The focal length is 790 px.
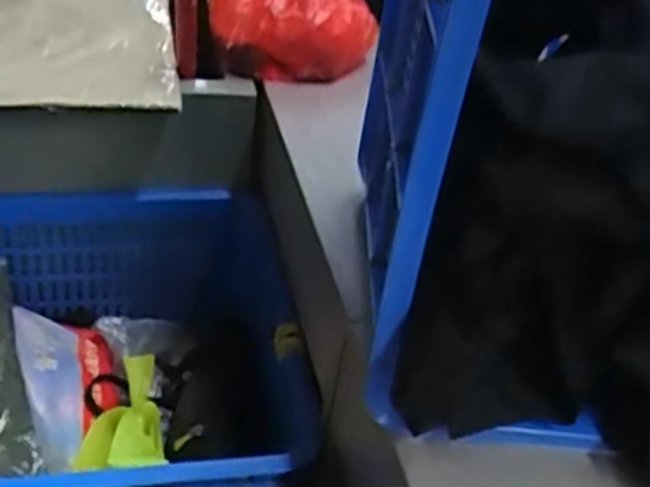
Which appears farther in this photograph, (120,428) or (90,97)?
(120,428)

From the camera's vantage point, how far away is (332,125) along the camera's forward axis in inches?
33.55

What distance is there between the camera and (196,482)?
663 millimetres

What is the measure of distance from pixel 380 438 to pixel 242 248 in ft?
1.164

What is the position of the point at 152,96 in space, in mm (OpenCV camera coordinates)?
(-182, -156, 830)

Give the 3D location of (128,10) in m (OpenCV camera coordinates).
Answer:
(-0.249, -0.295, 0.991)

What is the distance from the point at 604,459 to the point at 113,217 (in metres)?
0.618

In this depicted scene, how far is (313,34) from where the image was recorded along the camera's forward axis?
2.912ft

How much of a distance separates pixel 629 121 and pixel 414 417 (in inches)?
9.06

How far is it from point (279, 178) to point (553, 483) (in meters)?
0.419

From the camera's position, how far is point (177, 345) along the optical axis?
3.443 feet

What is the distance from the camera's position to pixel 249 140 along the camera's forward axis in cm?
86.1

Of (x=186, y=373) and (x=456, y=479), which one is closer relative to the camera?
(x=456, y=479)

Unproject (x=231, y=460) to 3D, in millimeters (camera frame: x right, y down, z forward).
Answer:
(-78, 181, 663)

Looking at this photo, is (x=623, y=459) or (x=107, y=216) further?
(x=107, y=216)

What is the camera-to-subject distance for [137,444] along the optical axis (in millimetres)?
876

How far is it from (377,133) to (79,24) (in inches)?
17.58

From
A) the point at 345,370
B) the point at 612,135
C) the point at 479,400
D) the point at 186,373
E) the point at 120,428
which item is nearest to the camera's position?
the point at 612,135

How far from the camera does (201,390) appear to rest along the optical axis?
3.449 ft

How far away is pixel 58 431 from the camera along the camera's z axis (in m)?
0.871

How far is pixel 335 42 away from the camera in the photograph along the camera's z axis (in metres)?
0.890

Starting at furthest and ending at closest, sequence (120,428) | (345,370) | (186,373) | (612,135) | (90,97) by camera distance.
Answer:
(186,373) → (120,428) → (90,97) → (345,370) → (612,135)

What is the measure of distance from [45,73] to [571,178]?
607mm
